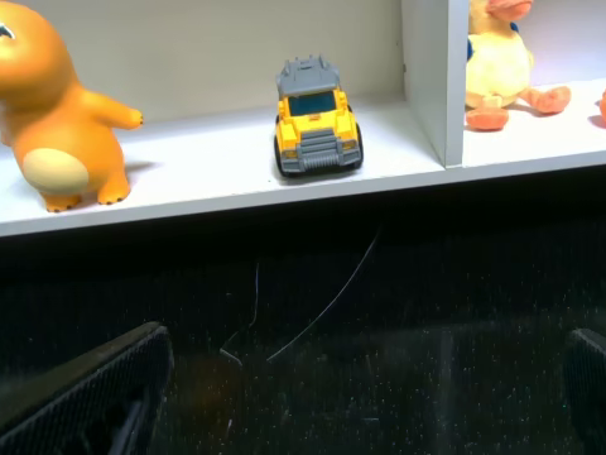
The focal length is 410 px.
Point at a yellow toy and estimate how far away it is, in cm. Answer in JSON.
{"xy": [9, 62], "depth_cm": 24.3}
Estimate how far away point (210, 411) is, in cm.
26.4
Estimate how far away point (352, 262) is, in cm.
37.7
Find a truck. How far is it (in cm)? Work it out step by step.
Location: (317, 138)
Edges: (277, 119), (352, 110)
Apparent size = √((352 − 277)² + (119 − 110)²) = 76 px
Actual size ≈ 5.4 cm
Distance from the camera = focal length × actual size ÷ apparent size = 410 × 5.4 ÷ 76 = 29.1 cm
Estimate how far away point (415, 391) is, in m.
0.26
